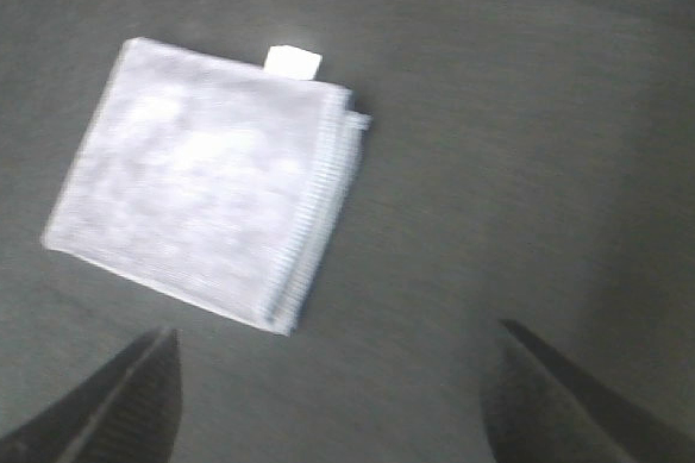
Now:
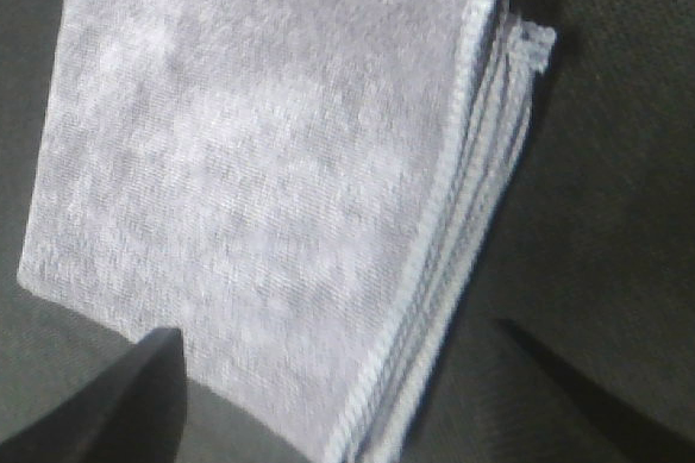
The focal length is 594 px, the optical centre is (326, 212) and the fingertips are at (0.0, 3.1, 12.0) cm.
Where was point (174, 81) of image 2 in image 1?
[179, 127]
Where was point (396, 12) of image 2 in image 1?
[300, 100]
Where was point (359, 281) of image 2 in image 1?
[276, 223]
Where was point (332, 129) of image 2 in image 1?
[266, 152]
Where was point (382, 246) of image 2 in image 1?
[288, 205]
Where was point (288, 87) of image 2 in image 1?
[245, 132]
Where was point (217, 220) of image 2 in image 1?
[197, 199]
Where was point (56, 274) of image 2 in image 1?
[77, 236]
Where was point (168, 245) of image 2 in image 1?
[163, 215]
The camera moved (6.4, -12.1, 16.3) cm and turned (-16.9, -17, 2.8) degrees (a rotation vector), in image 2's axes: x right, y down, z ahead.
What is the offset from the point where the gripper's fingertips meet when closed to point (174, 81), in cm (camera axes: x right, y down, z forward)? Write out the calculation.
In image 1: (179, 127)
Lens distortion: small
Corrected for the turn = (179, 127) rotated by (16.9, 17, -2.8) degrees = (346, -57)
Shift in x = 346 - 174 = 172 px
Pixels from centre = 346 - 326 = 20 px
Depth = (focal length * move right - pixels from centre * move ahead) / shift = (594 * 6.4 - 20 * 16.3) / 172 = (3801.6 - 326) / 172 = 3475.6 / 172 = 20.2 cm
Right of the camera = (x - centre x) * depth / focal length = (174 - 326) * 20.2 / 594 = -5.2 cm
Down from the camera = (y - centre y) * depth / focal length = (81 - 212) * 20.2 / 594 = -4.5 cm
From the fingertips = (right, down, depth) - fingertips = (-5.2, -4.5, 20.2) - (0.0, 3.1, 12.0) = (-5.2, -7.6, 8.2) cm
If I closed now, would that point be between the fingertips? no
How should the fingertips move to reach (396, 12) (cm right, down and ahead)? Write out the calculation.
In image 1: (300, 100)
Lens distortion: small
Corrected for the turn = (300, 100) rotated by (16.9, 17, -2.8) degrees = (477, -110)
Shift in y = -110 - 12 = -122 px
Pixels from centre = -110 - 212 = -322 px
Depth = (focal length * move down - pixels from centre * move ahead) / shift = (594 * (-12.1) - (-322) * 16.3) / (-122) = (-7187.4 - (-5248.6)) / (-122) = -1938.8 / (-122) = 15.9 cm
Right of the camera = (x - centre x) * depth / focal length = (396 - 326) * 15.9 / 594 = 1.9 cm
Down from the camera = (y - centre y) * depth / focal length = (12 - 212) * 15.9 / 594 = -5.4 cm
From the fingertips = (right, down, depth) - fingertips = (1.9, -5.4, 15.9) - (0.0, 3.1, 12.0) = (1.9, -8.5, 3.9) cm
If I closed now, would that point be between the fingertips? no
